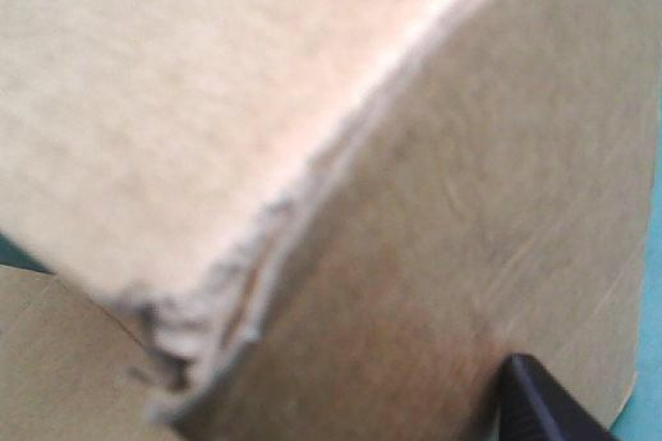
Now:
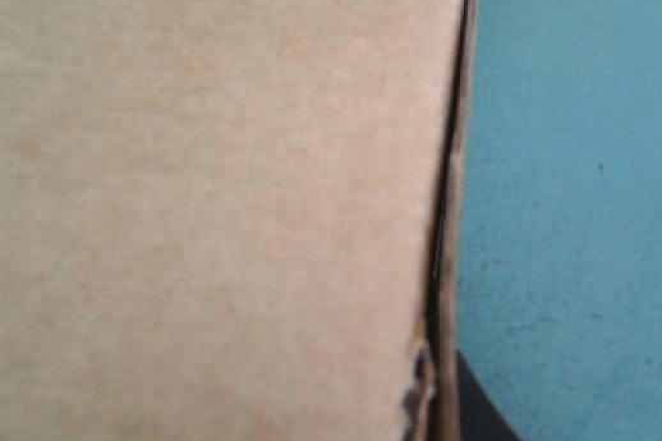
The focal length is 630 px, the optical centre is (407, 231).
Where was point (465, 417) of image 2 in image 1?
on the gripper
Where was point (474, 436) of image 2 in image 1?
on the gripper
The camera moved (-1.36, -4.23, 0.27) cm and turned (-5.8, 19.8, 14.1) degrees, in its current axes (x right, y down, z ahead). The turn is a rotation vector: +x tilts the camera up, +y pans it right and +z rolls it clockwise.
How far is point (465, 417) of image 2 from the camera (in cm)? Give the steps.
Same point in image 1: it moves with the camera, so can't triangulate
Depth by eye ≈ 9.3 cm
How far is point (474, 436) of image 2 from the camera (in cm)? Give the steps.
Same point in image 1: it moves with the camera, so can't triangulate
Depth by eye ≈ 8.7 cm
